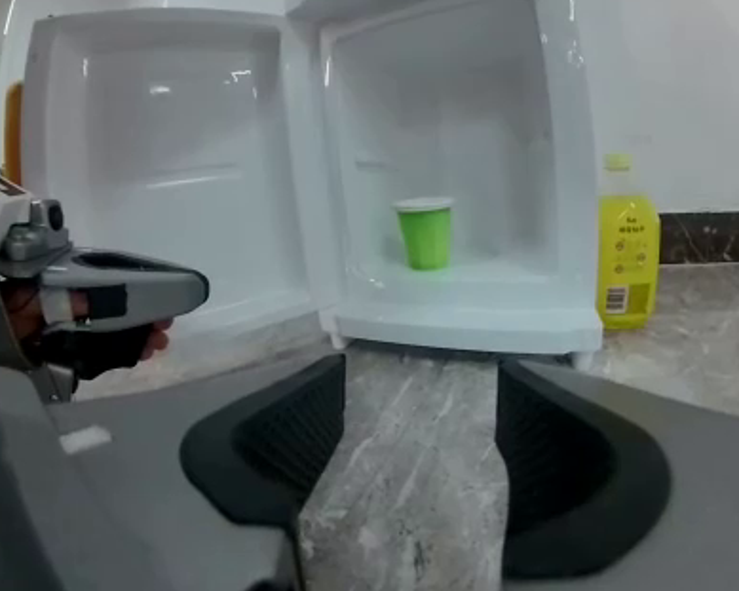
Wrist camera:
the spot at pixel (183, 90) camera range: 0.238m
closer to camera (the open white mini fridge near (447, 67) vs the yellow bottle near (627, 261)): the yellow bottle
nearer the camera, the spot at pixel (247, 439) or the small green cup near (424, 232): the spot at pixel (247, 439)
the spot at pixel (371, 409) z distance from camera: 0.257m
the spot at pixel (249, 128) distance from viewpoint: 0.280m
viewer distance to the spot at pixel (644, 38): 0.216m
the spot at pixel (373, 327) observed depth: 0.310m
